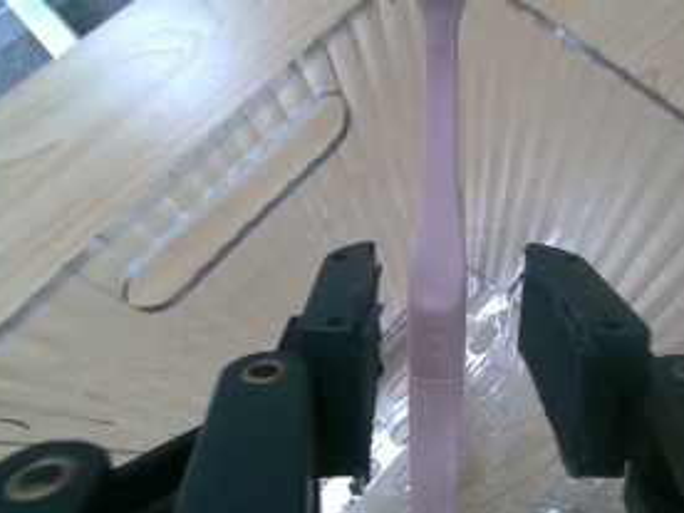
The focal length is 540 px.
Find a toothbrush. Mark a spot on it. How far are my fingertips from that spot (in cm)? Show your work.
Where the fingertips would meet: pixel (464, 307), depth ~ 11.2 cm
Toothbrush: pixel (437, 268), depth ~ 9.9 cm
Ahead = object depth - fingertip depth = 9.9 - 11.2 = -1.3 cm
Right of the fingertips ~ -0.6 cm
Down from the fingertips ~ -0.7 cm
Distance = sqrt(ahead**2 + right**2 + down**2) = sqrt((-1.3)**2 + (-0.6)**2 + (-0.7)**2) = 1.6 cm
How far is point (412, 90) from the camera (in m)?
0.229
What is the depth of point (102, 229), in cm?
22.2
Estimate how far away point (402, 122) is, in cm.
22.4
